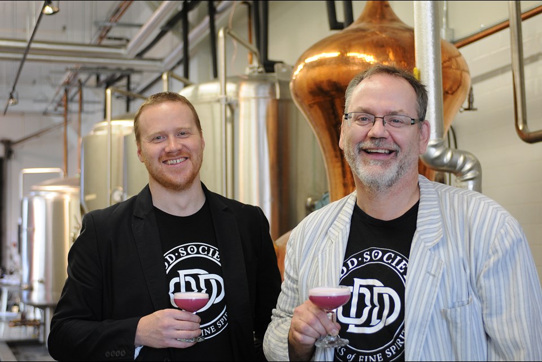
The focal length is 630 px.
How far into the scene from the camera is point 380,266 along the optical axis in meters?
1.77

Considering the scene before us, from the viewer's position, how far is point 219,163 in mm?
4578

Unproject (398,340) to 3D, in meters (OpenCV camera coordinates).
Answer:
(0.34, 0.43, 1.70)

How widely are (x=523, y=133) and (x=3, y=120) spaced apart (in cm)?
1440

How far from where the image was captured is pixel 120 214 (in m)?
2.28

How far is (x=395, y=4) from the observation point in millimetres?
5141

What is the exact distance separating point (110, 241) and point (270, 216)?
2.23 meters

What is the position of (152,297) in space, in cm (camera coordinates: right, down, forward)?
(-40, 39, 212)

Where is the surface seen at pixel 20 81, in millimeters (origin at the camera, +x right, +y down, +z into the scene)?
(-5489, -2167, 13875)

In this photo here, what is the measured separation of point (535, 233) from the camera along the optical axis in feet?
11.6

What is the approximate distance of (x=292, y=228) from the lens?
4.38 metres

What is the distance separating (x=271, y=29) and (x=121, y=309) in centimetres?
564

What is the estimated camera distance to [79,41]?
10898 millimetres

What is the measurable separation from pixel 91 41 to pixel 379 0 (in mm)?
7191

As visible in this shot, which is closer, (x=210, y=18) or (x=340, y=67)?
(x=340, y=67)

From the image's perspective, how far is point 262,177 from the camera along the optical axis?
172 inches

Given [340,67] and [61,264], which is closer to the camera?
[340,67]

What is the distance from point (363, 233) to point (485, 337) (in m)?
0.44

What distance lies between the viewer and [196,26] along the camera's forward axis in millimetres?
7781

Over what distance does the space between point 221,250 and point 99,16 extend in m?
8.49

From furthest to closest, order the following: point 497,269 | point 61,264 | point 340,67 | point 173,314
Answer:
point 61,264 > point 340,67 > point 173,314 > point 497,269

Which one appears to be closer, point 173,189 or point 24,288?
point 173,189

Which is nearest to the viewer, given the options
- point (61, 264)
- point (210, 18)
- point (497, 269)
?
point (497, 269)
